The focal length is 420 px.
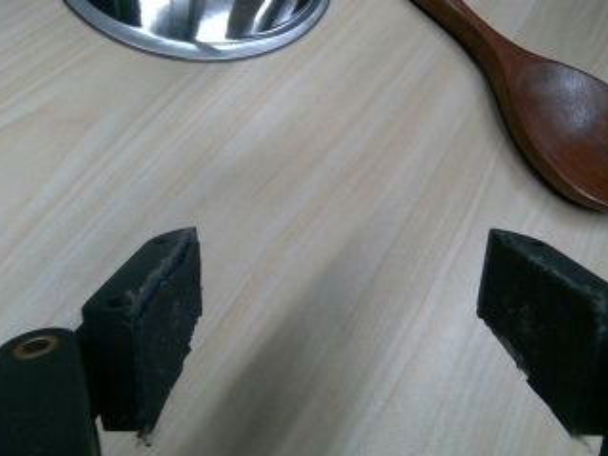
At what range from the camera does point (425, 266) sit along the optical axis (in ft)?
0.570

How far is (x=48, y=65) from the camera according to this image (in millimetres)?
181

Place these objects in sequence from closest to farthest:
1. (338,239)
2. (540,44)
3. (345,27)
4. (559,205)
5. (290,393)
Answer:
1. (290,393)
2. (338,239)
3. (559,205)
4. (345,27)
5. (540,44)

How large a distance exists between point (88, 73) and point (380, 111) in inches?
5.31

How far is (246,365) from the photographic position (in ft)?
0.479

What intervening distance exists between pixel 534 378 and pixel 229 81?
171 mm

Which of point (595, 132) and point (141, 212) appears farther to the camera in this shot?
point (595, 132)

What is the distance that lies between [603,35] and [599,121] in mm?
96

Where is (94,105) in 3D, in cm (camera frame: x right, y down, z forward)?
(-9.0, -5.2, 17.7)

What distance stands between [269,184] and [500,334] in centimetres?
11.1

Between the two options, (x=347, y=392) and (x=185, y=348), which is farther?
(x=347, y=392)

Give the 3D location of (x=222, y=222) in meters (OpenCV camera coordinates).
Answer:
(-0.033, -0.002, 0.166)

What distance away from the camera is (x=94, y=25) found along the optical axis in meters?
0.191

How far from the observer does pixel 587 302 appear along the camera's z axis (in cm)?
6.9

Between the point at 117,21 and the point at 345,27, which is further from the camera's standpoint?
the point at 345,27

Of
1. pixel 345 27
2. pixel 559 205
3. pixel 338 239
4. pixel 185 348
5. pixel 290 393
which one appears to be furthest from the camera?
pixel 345 27

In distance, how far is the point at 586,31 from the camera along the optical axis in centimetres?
26.1

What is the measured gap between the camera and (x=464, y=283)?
174 millimetres

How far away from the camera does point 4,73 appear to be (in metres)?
0.175

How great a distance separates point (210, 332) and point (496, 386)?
0.111 metres

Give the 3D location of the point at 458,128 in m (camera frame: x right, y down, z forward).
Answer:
(0.078, -0.050, 0.208)

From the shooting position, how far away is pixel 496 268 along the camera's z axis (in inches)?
3.70

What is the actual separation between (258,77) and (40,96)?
94mm
